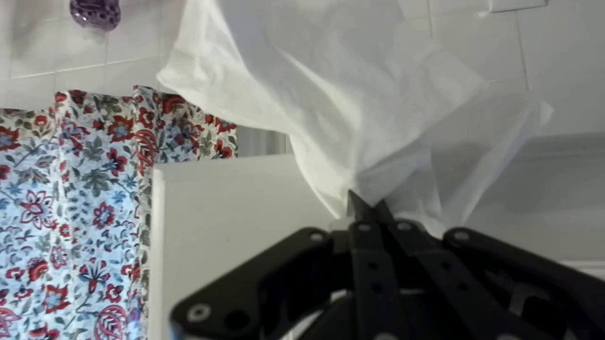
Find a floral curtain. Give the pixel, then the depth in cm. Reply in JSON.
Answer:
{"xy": [75, 216], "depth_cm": 50.5}

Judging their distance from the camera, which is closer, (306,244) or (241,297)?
(241,297)

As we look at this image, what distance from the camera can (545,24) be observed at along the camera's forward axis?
0.47m

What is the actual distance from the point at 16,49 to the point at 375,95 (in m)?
0.85

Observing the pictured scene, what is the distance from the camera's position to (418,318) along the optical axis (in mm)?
86

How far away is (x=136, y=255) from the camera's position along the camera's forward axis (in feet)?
1.79

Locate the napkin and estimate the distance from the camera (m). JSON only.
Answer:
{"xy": [326, 89], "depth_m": 0.171}

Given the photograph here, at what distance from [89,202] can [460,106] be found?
538mm

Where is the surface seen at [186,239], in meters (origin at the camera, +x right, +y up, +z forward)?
(-0.068, -0.040, 0.203)

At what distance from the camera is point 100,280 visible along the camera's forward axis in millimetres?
521

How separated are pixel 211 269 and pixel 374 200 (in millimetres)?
104

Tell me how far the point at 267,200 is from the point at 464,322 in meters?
0.13

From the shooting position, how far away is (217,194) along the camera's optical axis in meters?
0.20

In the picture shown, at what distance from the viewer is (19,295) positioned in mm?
571

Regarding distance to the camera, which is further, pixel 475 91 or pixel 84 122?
pixel 84 122

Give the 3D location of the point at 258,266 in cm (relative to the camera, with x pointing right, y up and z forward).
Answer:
(-1.3, -2.8, 10.3)

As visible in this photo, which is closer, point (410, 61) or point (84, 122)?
point (410, 61)

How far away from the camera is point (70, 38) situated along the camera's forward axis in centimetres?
67.6

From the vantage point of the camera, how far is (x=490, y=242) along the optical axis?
11.6 centimetres
